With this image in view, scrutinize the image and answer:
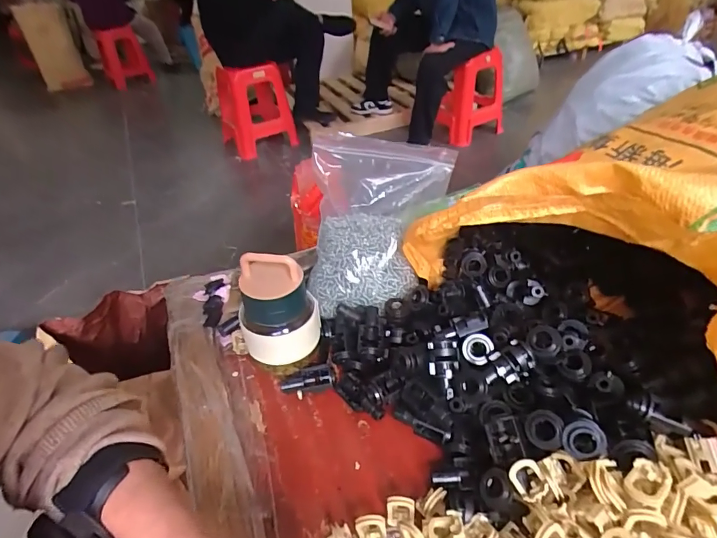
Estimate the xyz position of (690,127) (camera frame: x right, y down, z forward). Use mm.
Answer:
(389, -165, 494)

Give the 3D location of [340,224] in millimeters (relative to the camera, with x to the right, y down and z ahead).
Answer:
(-21, -52, 492)

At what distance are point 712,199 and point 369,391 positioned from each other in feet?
1.00

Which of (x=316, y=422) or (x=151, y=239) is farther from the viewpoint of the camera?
(x=151, y=239)

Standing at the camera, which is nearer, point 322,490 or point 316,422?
point 322,490

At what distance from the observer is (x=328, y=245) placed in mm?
466

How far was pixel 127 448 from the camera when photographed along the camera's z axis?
0.909ft

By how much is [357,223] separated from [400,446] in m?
0.24

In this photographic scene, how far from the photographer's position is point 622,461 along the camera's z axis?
0.28m

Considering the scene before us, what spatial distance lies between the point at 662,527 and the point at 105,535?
0.34 m

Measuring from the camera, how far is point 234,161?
109.25 inches

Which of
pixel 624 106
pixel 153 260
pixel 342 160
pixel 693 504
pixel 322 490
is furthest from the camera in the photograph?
pixel 153 260

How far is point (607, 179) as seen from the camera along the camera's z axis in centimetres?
35.5

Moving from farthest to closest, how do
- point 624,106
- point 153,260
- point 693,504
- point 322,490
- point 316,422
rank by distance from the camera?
point 153,260 → point 624,106 → point 316,422 → point 322,490 → point 693,504

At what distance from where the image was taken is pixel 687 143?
0.48 meters

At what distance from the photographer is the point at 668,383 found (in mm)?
340

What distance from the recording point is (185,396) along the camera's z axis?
417 millimetres

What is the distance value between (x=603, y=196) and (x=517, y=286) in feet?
0.56

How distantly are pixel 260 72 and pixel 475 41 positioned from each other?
1.25 metres

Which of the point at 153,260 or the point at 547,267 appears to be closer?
the point at 547,267

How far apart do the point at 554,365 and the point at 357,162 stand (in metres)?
0.29

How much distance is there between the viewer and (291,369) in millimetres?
435

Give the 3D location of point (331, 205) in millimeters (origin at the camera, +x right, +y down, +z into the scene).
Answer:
(-32, -73, 489)
